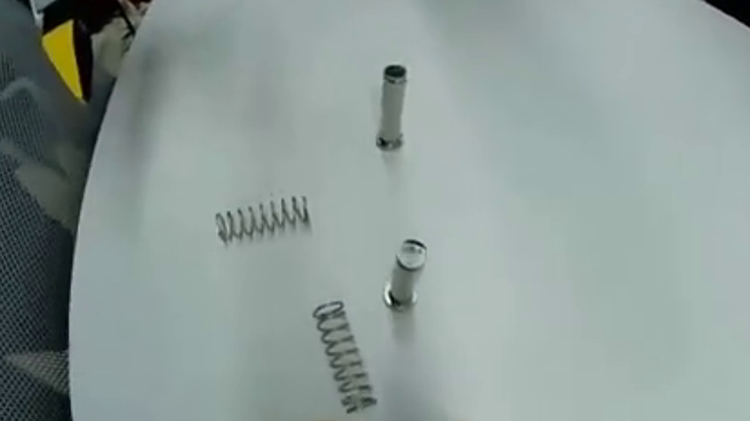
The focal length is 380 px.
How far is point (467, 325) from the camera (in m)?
0.194
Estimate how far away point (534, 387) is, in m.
0.183
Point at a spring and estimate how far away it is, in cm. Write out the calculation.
Pixel: (338, 340)
Opposite edges: (326, 303), (360, 408)
Size in the image = √((360 - 326)² + (408 - 303)²) = 110 px
True size ≈ 5.6 cm
Distance = focal length · true size / size in the image = 380 · 5.6 / 110 = 19.3 cm
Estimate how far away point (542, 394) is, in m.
0.181
